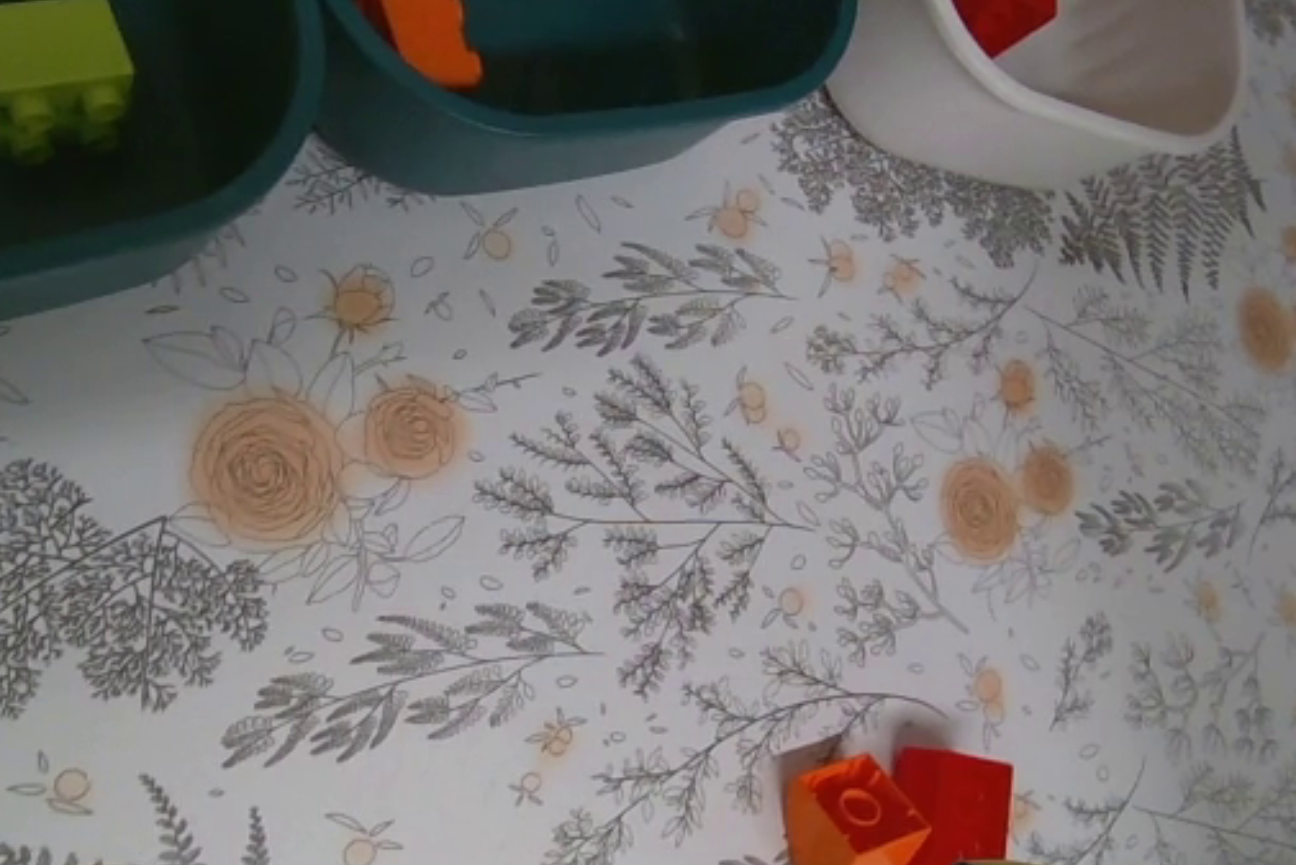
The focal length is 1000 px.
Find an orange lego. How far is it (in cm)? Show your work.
Location: (855, 827)
Edge pixels: (792, 849), (912, 803)
Apparent size = sqrt((912 - 792)^2 + (849 - 803)^2) = 129 px
Physical size ≈ 4.0 cm
Distance = focal length * physical size / apparent size = 1000 * 4.0 / 129 = 31.0 cm
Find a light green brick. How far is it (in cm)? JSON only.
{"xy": [50, 57], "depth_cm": 22.0}
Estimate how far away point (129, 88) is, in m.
0.232
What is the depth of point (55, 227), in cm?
24.4
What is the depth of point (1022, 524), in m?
0.381
